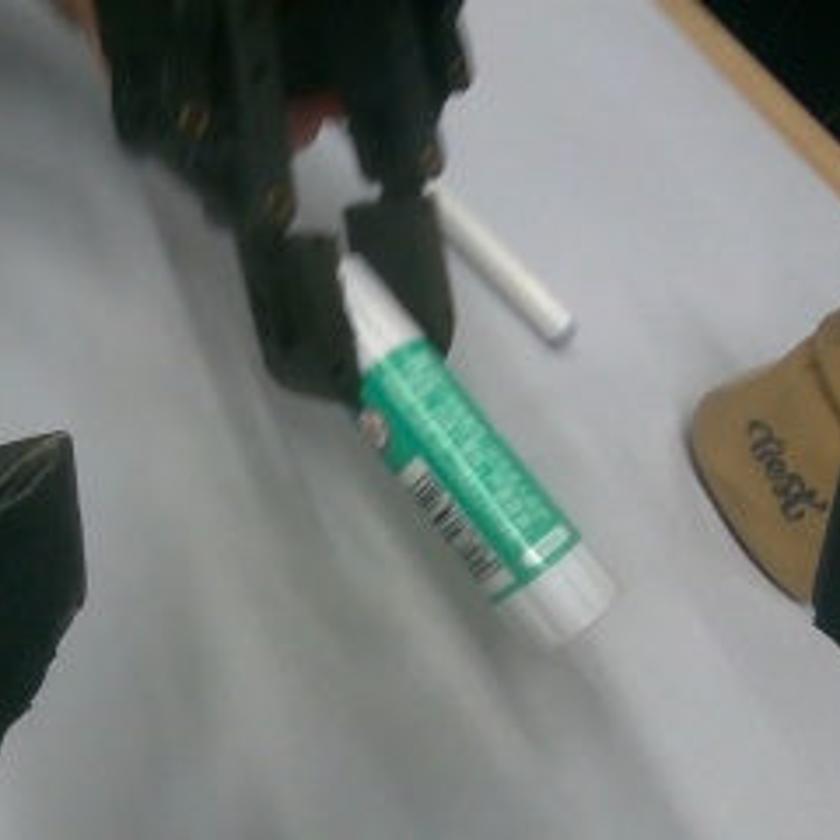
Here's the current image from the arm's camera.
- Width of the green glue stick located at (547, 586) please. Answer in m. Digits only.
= 0.022
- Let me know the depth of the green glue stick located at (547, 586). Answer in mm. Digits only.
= 154
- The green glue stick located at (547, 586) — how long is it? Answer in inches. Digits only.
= 3.0
